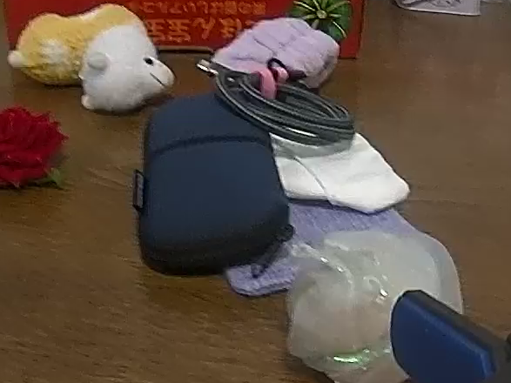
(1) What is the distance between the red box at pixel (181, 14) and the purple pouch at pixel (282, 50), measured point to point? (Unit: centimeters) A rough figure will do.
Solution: Approx. 13 cm.
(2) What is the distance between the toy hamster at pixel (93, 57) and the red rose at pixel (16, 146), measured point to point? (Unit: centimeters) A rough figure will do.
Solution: Approx. 11 cm.
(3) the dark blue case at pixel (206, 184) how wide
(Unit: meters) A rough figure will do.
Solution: Approx. 0.07 m.
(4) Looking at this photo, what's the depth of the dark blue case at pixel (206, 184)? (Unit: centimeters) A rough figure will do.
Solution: Approx. 31 cm.
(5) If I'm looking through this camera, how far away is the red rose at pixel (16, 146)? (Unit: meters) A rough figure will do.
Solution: Approx. 0.36 m.
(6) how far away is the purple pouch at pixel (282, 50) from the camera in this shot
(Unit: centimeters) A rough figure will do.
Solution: Approx. 47 cm.
